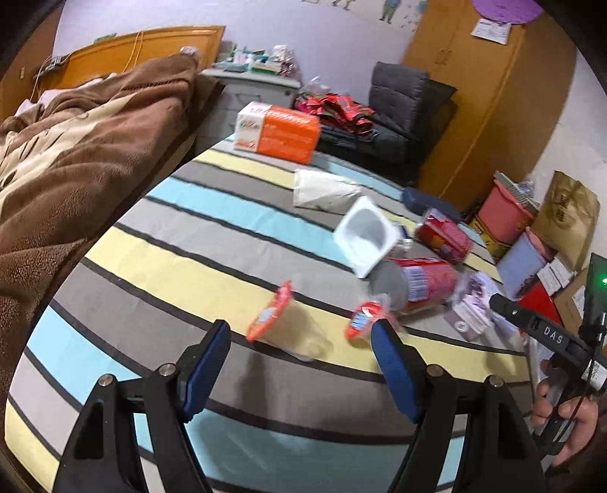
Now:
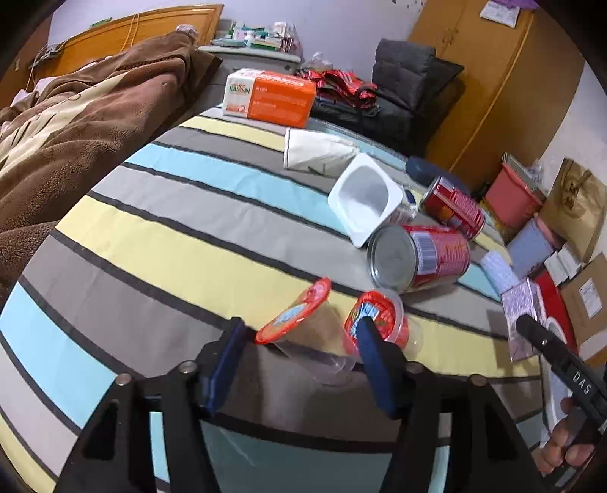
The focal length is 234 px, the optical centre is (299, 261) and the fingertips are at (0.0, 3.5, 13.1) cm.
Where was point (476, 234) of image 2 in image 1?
[465, 258]
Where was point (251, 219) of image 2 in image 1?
[271, 256]
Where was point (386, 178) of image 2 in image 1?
[384, 221]
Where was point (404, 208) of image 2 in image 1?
[399, 243]
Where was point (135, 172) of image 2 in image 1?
[160, 207]
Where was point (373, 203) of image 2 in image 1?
[373, 239]
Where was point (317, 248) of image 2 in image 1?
[326, 280]
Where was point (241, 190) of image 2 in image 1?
[260, 229]
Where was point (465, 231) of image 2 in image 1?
[455, 256]
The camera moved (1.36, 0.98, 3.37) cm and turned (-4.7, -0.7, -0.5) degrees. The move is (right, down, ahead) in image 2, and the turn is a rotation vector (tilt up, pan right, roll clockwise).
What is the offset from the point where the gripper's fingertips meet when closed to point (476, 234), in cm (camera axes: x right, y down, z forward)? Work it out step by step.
Match in image 1: (465, 258)
Lens distortion: too large to triangulate
Depth ≈ 22.6 cm
Right of the camera ≈ 21.7 cm
Down from the camera ≈ -3.3 cm
From the fingertips = (right, down, depth) − fingertips = (21.7, -3.3, 22.6) − (0.0, 3.5, 13.1) = (21.7, -6.8, 9.5) cm
Between the fingers? no
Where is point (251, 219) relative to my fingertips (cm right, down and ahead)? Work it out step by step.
Match in image 1: (271, 256)
Lens distortion: small
With the camera's turn undone = (271, 256) rotated by (4.7, 0.7, 0.5) degrees = (274, 237)
Disparity in x = 274 − 251 = 23 px
Pixels from centre = 274 − 299 = -25 px
Depth = (focal length × move right − pixels from centre × move ahead) / disparity = (234 × 1.36 − (-25) × 3.37) / 23 = (318.24 − (-84.25)) / 23 = 402.49 / 23 = 17.5 cm
Right of the camera ≈ -3.7 cm
Down from the camera ≈ -3.3 cm
From the fingertips = (right, down, depth) − fingertips = (-3.7, -3.3, 17.5) − (0.0, 3.5, 13.1) = (-3.7, -6.8, 4.4) cm
Between the fingers? no
